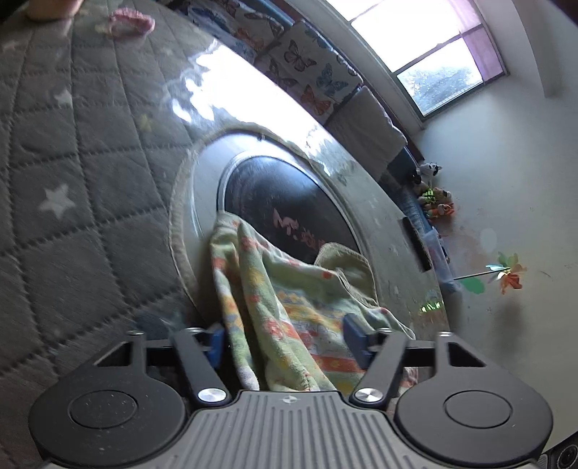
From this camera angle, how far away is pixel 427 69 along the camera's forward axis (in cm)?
203.2

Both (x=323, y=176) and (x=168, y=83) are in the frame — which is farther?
(x=323, y=176)

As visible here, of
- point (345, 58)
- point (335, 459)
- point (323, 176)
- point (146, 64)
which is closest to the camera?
point (335, 459)

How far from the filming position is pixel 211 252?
0.586ft

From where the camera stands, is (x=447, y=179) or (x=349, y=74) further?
(x=447, y=179)

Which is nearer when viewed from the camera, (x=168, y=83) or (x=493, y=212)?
(x=168, y=83)

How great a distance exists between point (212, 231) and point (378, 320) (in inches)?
7.76

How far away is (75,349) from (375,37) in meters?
2.888

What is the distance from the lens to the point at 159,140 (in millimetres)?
189

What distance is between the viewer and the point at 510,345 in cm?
117.6

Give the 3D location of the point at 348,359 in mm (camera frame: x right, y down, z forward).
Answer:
(46, 86, 203)

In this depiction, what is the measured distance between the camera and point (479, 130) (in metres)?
1.925

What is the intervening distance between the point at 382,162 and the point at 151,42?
1909 mm

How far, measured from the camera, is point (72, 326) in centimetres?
9.7

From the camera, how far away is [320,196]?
0.370 metres

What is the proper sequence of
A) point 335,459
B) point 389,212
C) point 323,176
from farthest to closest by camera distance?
point 389,212 → point 323,176 → point 335,459

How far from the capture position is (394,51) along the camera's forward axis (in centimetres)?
194.3

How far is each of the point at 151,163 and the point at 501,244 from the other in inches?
81.68

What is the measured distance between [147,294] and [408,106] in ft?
9.836

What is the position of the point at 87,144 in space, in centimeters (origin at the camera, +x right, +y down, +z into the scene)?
(-14.2, -7.6, 13.6)

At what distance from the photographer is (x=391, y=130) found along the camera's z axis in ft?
5.649

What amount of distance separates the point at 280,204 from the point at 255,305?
155 millimetres

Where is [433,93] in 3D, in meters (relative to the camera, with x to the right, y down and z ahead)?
(1.553, -1.746, 2.256)
